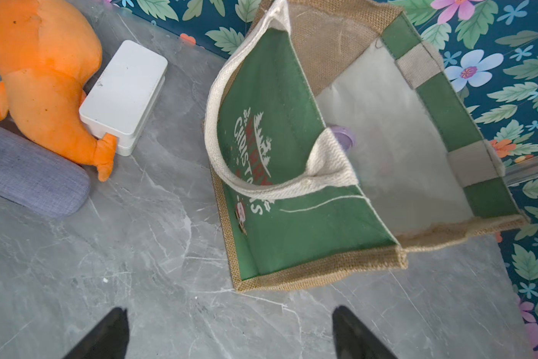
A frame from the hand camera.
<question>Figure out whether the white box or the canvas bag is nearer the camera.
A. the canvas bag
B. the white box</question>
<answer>A. the canvas bag</answer>
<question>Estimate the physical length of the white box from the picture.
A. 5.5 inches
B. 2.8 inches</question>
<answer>A. 5.5 inches</answer>
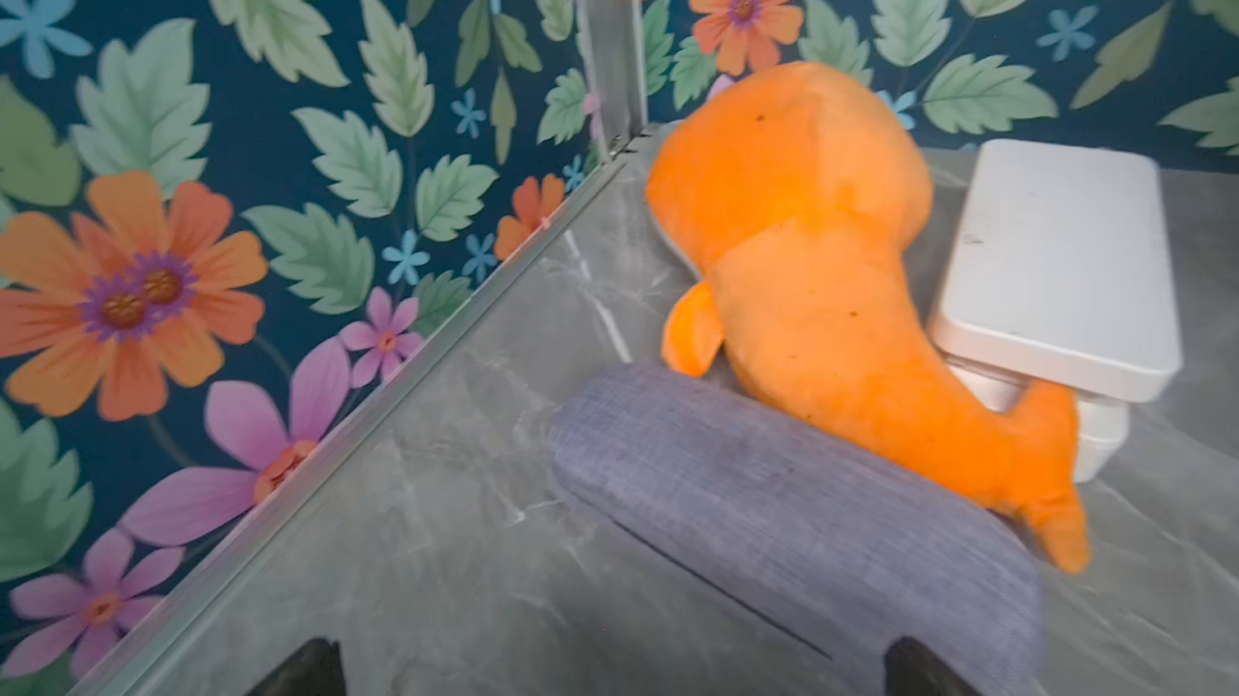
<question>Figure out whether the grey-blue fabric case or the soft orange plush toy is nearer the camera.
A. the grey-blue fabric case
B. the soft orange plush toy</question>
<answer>A. the grey-blue fabric case</answer>
